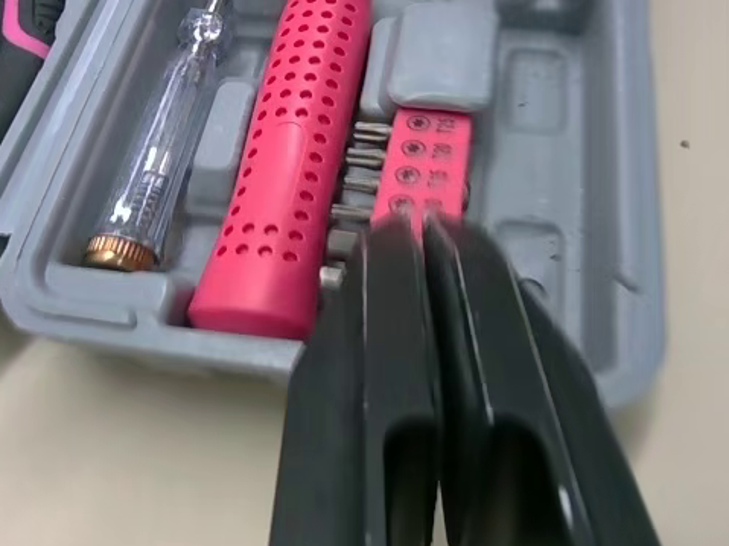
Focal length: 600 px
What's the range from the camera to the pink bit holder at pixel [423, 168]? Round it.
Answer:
4 inches
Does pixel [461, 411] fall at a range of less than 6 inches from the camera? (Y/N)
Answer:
Y
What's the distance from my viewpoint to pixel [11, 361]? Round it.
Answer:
5 inches
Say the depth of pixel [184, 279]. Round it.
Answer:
4 inches
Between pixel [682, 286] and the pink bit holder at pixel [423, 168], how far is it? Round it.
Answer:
2 inches
